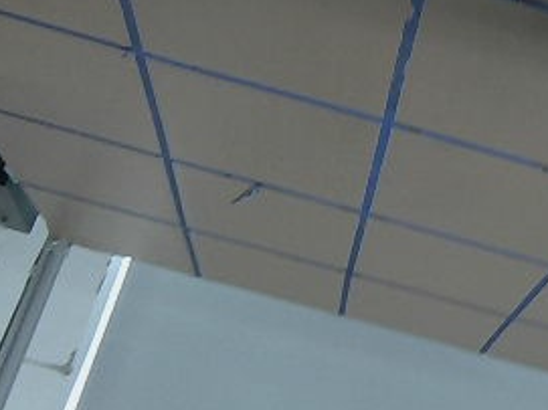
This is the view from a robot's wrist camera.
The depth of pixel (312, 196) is 110.6 centimetres.
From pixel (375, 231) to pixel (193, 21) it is 41.7 centimetres.
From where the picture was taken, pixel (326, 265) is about 131.8 centimetres away.
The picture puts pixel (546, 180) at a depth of 89.0 centimetres.
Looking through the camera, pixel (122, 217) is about 137.5 centimetres away.
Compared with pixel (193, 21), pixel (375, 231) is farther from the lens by 32.1 centimetres.
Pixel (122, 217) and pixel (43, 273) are 23.8 centimetres apart.
